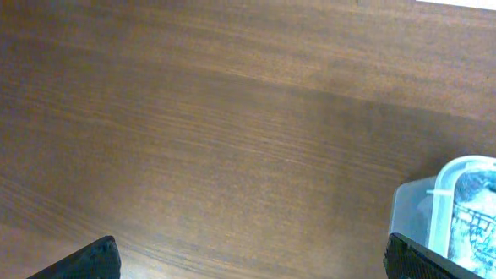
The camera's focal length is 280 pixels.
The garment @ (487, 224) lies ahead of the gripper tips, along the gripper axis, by 10 cm.
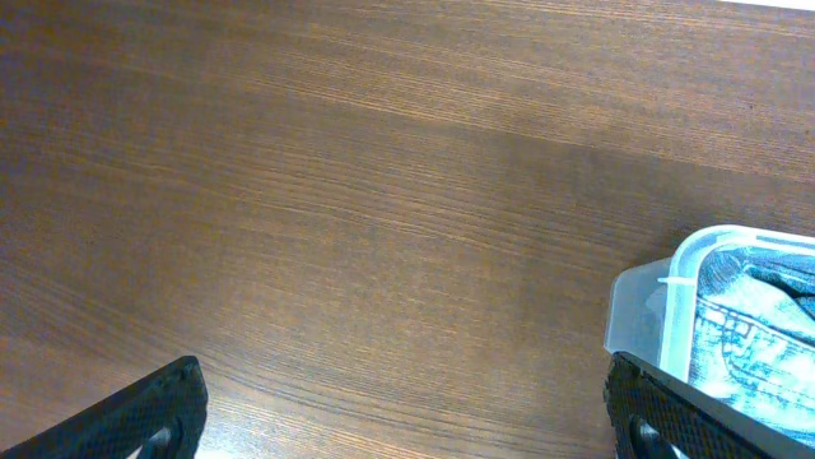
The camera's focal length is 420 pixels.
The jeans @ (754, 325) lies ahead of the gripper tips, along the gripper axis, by 10 cm.
